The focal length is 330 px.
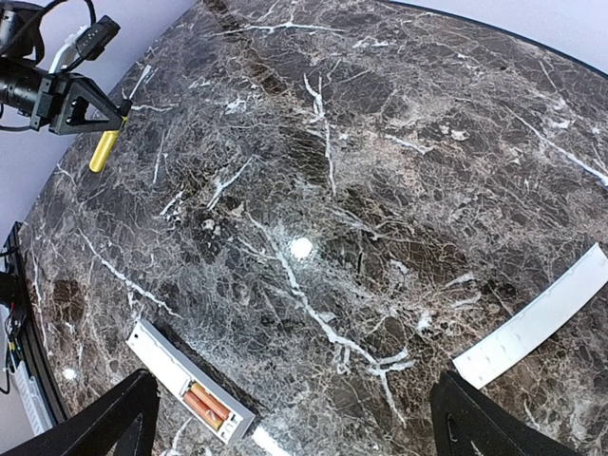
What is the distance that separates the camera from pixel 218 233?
0.318 m

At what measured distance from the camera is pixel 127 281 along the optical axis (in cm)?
34.7

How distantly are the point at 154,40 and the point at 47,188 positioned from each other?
410mm

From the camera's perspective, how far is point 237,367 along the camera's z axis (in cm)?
25.9

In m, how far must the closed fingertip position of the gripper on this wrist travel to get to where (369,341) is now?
0.149

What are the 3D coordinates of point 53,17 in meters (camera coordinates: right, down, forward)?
(-0.487, -0.426, 0.434)

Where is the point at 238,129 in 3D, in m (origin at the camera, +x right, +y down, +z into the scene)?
(-0.065, -0.114, 0.362)

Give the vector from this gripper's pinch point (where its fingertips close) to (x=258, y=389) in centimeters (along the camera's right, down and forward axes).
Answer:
(-3.0, 8.0, 15.2)

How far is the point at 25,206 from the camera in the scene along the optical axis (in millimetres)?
575

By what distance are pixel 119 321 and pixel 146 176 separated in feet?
0.628

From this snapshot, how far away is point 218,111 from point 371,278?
0.936 feet

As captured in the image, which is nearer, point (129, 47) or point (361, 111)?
point (361, 111)

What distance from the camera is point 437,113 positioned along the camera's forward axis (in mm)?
273

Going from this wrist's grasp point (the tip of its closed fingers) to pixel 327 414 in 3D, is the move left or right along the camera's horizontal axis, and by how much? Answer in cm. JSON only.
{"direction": "right", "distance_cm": 2.4}

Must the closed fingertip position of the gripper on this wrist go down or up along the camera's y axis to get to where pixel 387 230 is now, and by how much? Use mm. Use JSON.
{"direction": "up", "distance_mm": 51}

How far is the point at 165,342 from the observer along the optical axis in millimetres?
282

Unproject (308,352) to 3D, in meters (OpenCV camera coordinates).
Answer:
(0.011, 0.097, 0.242)

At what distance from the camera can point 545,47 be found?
0.249m

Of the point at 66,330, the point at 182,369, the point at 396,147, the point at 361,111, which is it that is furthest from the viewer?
the point at 66,330

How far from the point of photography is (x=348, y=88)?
1.062 ft

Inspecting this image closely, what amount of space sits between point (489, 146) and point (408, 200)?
9.1 centimetres

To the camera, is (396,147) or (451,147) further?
(396,147)

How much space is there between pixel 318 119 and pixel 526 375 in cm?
29.8

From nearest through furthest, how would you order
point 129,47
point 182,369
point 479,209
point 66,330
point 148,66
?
point 479,209
point 182,369
point 66,330
point 148,66
point 129,47

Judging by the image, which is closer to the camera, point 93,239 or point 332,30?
point 332,30

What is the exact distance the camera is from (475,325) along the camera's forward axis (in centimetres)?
20.2

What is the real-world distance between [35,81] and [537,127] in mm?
523
